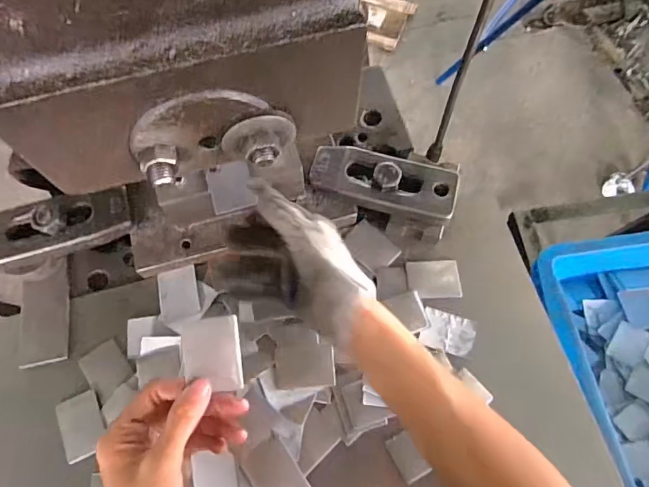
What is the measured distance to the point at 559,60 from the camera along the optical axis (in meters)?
1.56

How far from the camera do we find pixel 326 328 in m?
0.33

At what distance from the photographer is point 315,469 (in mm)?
378

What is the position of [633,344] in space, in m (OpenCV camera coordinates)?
(0.358, 0.117, 0.548)

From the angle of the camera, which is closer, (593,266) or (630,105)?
(593,266)

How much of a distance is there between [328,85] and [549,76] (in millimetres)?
1541

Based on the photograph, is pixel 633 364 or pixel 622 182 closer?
pixel 633 364

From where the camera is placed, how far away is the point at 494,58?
60.65 inches

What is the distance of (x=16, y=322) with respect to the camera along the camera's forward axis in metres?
0.42

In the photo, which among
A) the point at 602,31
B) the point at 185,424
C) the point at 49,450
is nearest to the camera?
the point at 185,424

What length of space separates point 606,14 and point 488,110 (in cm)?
67.7

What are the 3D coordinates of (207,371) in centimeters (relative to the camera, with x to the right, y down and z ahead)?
(-7.5, 8.2, 30.3)

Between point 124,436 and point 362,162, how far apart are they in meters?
0.28

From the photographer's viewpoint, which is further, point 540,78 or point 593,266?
point 540,78

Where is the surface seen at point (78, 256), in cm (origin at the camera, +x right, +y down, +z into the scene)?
(-23.4, 1.2, 44.9)

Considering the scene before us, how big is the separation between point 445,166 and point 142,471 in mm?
355

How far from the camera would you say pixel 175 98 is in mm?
213

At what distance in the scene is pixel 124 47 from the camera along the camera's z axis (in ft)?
0.62

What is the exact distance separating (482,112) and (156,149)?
134.1 centimetres

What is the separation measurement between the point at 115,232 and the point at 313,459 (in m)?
0.26

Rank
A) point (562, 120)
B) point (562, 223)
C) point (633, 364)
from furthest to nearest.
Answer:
point (562, 120)
point (562, 223)
point (633, 364)

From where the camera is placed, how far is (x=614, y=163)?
1448mm

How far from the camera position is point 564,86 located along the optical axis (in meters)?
1.51
